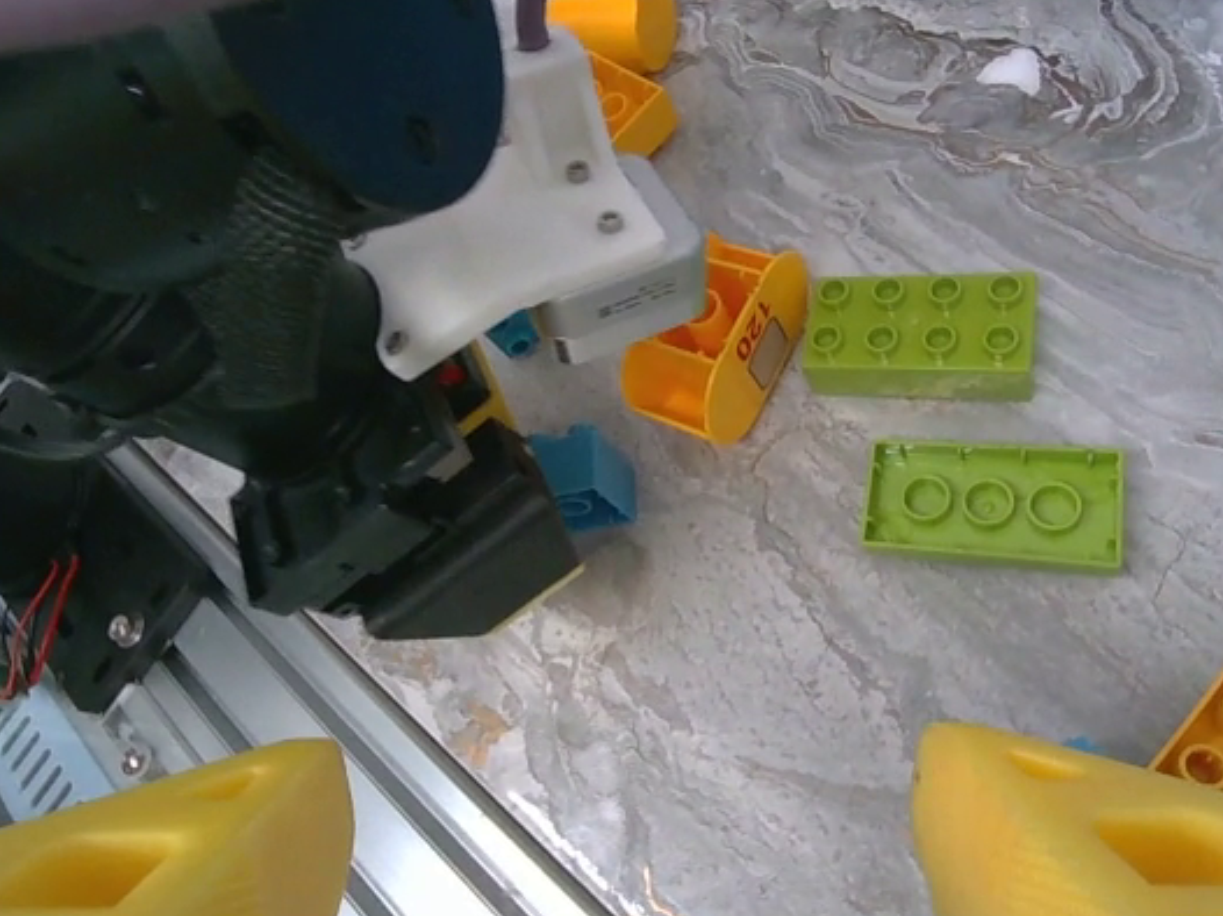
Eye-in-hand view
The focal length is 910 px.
Prompt: In this gripper camera view, is the eight-stud lime green brick at column 919, row 326 narrow enough to fit between fingers that open to 0.015 meters?
[A] Yes
[B] No
Response: B

Prompt: What 3D move in camera directions (left/right, up/down, forward/back) takes the eight-stud lime green brick at column 919, row 326 to the position of the three-stud lime green plate at column 993, row 507?
[A] right by 0.014 meters, up by 0.051 meters, back by 0.019 meters
[B] right by 0.014 meters, down by 0.051 meters, back by 0.019 meters
Response: B

